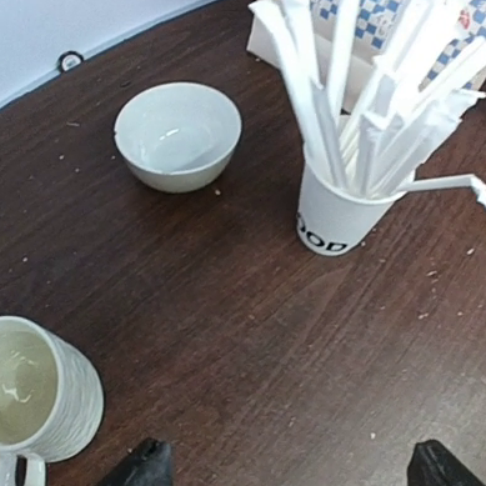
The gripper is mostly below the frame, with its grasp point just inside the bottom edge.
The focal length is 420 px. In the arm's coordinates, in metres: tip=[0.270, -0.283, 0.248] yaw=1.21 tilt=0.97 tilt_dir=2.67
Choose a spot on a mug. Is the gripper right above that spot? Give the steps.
Mug: pixel (24, 387)
Spot straight below the gripper: (242, 469)
Offset right in the image ~ -0.182 m
Offset up in the image ~ 0.044 m
Image right, in the arm's axes = (cos(yaw), sin(yaw)) = (cos(1.21), sin(1.21)) = (0.353, 0.936)
Image up, in the arm's axes = (-sin(yaw), cos(yaw)) = (-0.936, 0.353)
Move = offset right * image right + offset up * image up = -0.182 * (0.353, 0.936) + 0.044 * (-0.936, 0.353) = (-0.105, -0.155) m
Target = tip + move = (0.270, -0.283) + (-0.105, -0.155) = (0.165, -0.438) m
Length of the move = sqrt((-0.105)**2 + (-0.155)**2) = 0.187 m
Lined up (within 0.02 m)? 0.187 >= 0.02, so no
